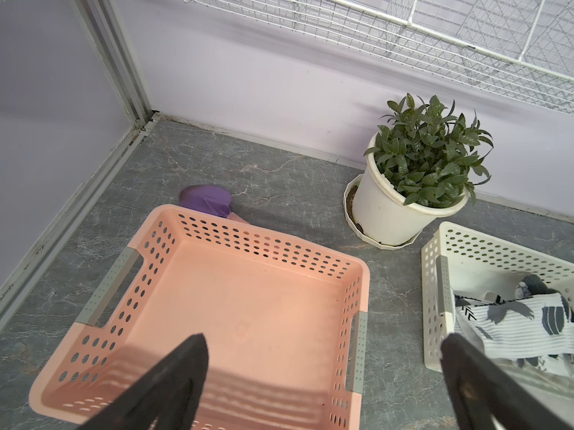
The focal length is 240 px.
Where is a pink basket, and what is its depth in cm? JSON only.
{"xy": [234, 281], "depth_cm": 36.6}
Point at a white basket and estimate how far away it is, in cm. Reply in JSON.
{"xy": [489, 263], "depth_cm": 46.4}
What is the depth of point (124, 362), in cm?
29.2
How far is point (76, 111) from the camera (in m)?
0.40
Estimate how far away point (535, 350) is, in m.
0.36
